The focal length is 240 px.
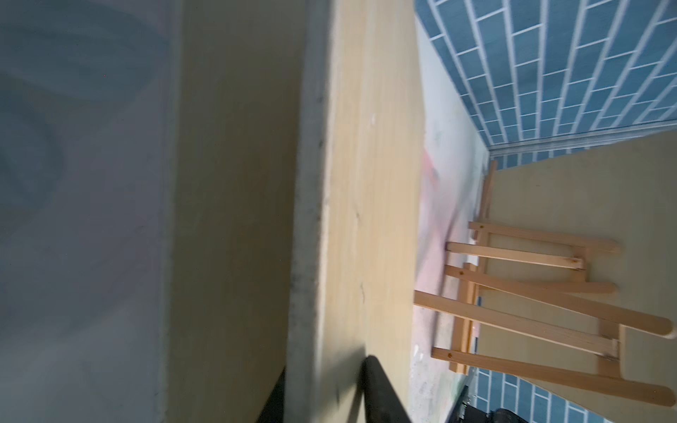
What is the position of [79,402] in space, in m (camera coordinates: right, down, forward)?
(-0.099, 0.065, 0.093)

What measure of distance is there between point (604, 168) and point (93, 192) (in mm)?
716

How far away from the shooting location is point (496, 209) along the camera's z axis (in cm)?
61.3

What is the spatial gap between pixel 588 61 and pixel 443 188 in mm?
334

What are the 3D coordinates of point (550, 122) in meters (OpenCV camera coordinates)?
(0.618, -0.276, 0.665)

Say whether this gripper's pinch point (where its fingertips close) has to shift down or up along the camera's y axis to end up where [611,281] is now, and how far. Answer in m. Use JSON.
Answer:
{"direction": "down", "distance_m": 0.038}

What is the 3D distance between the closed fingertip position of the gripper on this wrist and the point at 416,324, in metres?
0.315

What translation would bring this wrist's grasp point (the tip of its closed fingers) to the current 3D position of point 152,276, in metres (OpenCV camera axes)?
(-0.081, -0.029, 0.013)

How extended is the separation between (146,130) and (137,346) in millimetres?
89

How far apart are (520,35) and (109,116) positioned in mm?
540

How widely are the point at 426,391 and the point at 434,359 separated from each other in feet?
0.191

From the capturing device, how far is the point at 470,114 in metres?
0.642

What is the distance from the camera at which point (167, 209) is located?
0.111 metres

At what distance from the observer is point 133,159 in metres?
0.101

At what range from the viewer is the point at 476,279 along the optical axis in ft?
1.399

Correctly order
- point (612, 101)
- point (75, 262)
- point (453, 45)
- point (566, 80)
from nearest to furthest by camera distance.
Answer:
point (75, 262) → point (453, 45) → point (566, 80) → point (612, 101)

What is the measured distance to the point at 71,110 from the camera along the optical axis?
8.7 centimetres

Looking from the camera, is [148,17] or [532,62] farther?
[532,62]

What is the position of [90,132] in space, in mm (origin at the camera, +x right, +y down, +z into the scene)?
(-92, -34, 91)

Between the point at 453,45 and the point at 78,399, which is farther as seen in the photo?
the point at 453,45

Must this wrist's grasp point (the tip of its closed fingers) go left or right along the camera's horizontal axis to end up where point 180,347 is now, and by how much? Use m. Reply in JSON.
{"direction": "left", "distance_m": 0.075}

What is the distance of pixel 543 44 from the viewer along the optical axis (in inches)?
15.48

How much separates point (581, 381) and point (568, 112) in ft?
2.060

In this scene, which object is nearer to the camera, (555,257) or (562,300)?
(562,300)

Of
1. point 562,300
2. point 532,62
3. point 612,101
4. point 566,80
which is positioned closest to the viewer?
point 562,300

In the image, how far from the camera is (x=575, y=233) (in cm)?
46.8

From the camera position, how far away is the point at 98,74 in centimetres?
9.2
